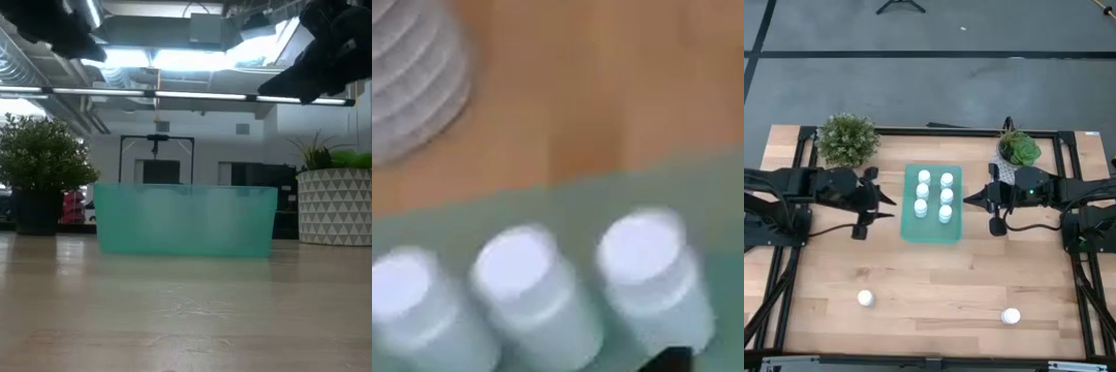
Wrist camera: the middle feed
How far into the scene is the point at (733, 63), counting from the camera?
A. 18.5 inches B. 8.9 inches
A
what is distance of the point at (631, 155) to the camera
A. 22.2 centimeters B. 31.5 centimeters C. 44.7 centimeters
C
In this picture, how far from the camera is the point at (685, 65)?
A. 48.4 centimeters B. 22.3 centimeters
A
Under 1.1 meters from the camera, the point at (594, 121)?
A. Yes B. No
A
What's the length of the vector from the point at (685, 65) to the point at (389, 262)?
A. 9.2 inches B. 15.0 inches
A
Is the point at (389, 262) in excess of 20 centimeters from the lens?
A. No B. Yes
B
